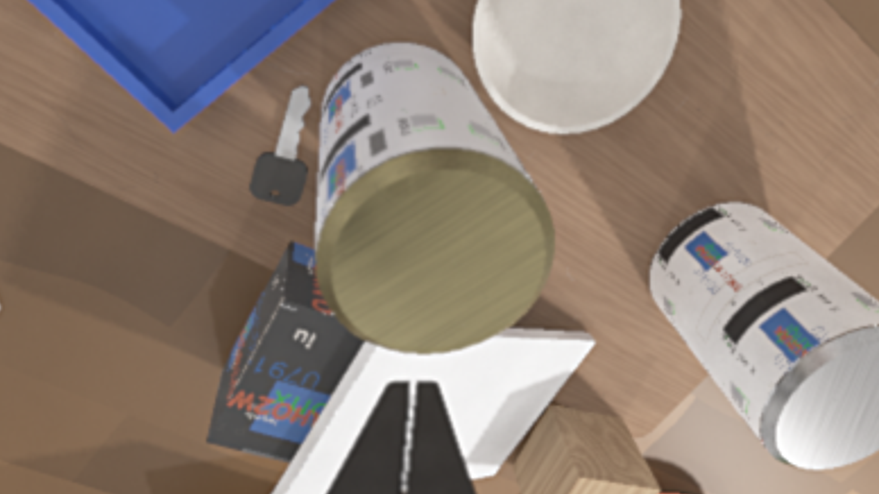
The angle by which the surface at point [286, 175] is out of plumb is 90 deg.
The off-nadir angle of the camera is 32 deg.
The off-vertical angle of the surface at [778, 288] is 0 deg.
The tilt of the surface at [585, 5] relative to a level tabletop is 0 deg.
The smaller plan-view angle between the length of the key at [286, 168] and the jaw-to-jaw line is 69 deg.
